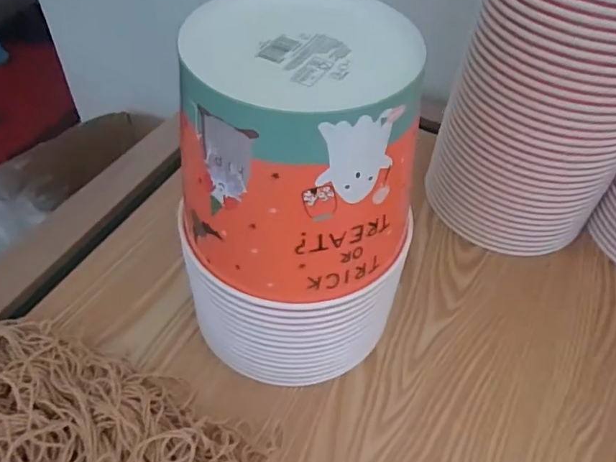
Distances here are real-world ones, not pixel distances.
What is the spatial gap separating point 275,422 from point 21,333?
190mm

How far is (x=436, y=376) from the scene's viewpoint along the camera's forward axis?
40.4cm

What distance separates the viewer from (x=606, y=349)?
0.42 metres

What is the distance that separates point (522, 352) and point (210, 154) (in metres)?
0.31

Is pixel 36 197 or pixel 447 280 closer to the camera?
pixel 447 280

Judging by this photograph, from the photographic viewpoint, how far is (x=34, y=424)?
320 mm

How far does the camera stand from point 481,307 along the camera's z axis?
0.45 m

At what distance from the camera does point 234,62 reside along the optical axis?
0.869 ft

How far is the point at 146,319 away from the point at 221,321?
88 millimetres

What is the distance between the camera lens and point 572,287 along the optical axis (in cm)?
46.6

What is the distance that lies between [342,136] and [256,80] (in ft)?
0.18

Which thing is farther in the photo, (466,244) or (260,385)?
(466,244)

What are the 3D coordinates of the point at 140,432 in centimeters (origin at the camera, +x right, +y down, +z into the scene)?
(-10.7, 12.9, 33.6)

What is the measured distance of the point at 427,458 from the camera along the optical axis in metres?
0.36

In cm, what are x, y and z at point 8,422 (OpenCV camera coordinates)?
(-18.0, 11.6, 31.8)

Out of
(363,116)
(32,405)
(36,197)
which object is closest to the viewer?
(363,116)

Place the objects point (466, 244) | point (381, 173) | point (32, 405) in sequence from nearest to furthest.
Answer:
point (381, 173)
point (32, 405)
point (466, 244)

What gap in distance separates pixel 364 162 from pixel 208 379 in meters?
0.23

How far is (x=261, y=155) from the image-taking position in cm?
24.5

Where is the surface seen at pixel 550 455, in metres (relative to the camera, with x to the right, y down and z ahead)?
(0.173, 0.160, 0.366)

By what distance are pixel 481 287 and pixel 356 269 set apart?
201mm

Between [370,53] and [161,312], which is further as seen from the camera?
[161,312]

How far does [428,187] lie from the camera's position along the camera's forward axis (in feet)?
1.75
